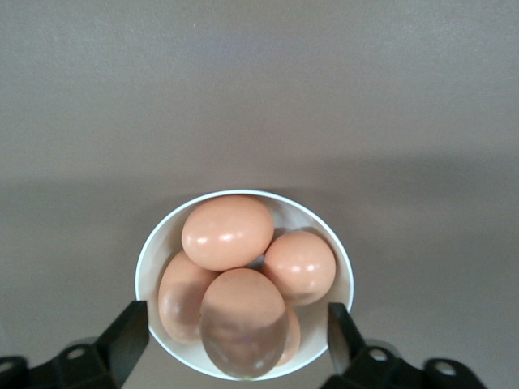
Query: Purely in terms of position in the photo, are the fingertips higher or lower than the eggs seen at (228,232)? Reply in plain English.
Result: In the photo, the fingertips appear lower than the eggs seen at (228,232).
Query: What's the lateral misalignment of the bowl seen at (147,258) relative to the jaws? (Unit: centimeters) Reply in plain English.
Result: The lateral move that lines the hand up with the bowl seen at (147,258) is 5.3 centimeters to the left.
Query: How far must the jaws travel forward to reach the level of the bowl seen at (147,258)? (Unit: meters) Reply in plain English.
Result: Moving straight along its axis, the tool tip reaches the level of the bowl seen at (147,258) after 0.015 meters.
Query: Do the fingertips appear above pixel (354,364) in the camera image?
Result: Yes.
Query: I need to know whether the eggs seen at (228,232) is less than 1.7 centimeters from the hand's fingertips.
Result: no
